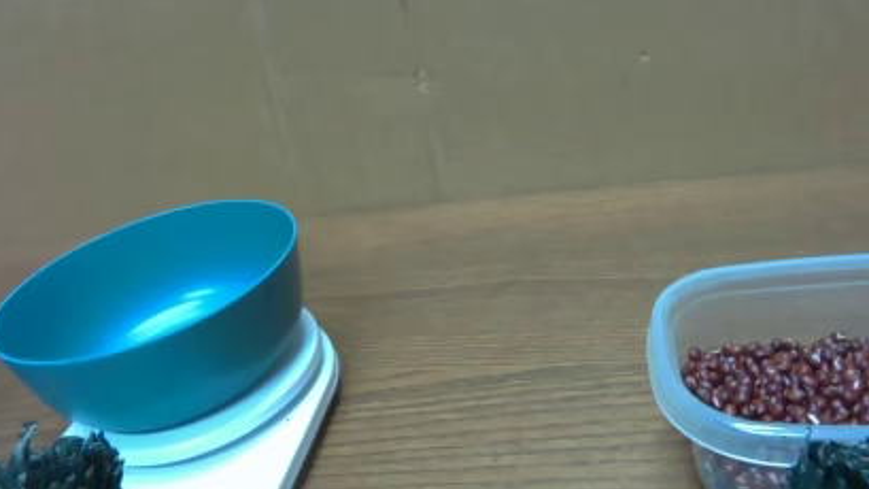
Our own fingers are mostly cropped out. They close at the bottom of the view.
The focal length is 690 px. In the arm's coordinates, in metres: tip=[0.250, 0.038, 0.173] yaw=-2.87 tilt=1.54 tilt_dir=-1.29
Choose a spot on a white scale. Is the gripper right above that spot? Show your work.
White scale: pixel (215, 468)
Where the gripper would land: below the image
Error right in the image: about -0.154 m
Error up in the image: about 0.184 m
Image right, in the arm's axes = (cos(yaw), sin(yaw)) = (cos(-2.87), sin(-2.87)) = (-0.963, -0.268)
Image up, in the arm's axes = (-sin(yaw), cos(yaw)) = (0.268, -0.963)
Move = error right * image right + error up * image up = -0.154 * (-0.963, -0.268) + 0.184 * (0.268, -0.963) = (0.198, -0.136) m
Goal = tip + move = (0.250, 0.038) + (0.198, -0.136) = (0.448, -0.098) m
Length of the move = sqrt(0.198^2 + (-0.136)^2) = 0.240 m
Lined up (within 0.02 m)? 0.240 >= 0.02, so no
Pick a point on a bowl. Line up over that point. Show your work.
Bowl: pixel (103, 307)
Where the gripper would land: below the image
Error right in the image: about -0.252 m
Error up in the image: about 0.292 m
Image right, in the arm's axes = (cos(yaw), sin(yaw)) = (cos(-2.87), sin(-2.87)) = (-0.963, -0.268)
Image up, in the arm's axes = (-sin(yaw), cos(yaw)) = (0.268, -0.963)
Move = error right * image right + error up * image up = -0.252 * (-0.963, -0.268) + 0.292 * (0.268, -0.963) = (0.321, -0.214) m
Goal = tip + move = (0.250, 0.038) + (0.321, -0.214) = (0.571, -0.176) m
Length of the move = sqrt(0.321^2 + (-0.214)^2) = 0.386 m
Lined up already (within 0.02 m)? 0.386 >= 0.02, so no
